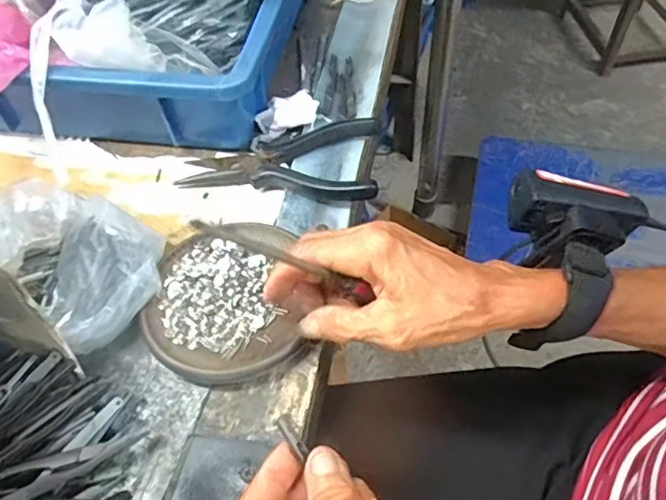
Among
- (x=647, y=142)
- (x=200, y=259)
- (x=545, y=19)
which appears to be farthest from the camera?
(x=545, y=19)

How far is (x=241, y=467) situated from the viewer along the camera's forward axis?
288 mm

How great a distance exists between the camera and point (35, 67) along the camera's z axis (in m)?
0.390

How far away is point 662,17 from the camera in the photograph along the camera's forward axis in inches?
60.22

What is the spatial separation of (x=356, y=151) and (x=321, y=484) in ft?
0.835

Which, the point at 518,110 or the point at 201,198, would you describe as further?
the point at 518,110

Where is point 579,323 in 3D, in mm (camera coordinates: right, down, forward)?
(127, 38, 288)

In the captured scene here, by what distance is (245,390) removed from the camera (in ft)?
1.067

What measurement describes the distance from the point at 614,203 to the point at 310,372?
19.6 centimetres

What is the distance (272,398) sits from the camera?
32.0 cm

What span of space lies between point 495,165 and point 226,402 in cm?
94.9

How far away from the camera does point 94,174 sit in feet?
1.444

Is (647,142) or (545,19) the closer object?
(647,142)

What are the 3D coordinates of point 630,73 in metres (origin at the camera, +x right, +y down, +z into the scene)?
(0.790, -0.469, 1.482)

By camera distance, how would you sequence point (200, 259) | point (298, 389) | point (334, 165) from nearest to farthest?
point (298, 389)
point (200, 259)
point (334, 165)

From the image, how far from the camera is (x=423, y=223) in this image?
1.114m

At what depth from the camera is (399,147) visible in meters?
1.309

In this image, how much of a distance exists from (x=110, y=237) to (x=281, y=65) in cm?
23.9

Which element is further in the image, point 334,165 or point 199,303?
point 334,165

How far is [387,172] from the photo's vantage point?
1306 millimetres

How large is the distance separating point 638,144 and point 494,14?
2.101 feet

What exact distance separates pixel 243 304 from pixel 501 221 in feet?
2.663

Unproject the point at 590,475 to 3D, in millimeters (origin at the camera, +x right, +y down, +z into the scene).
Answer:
(153, 135, 332)
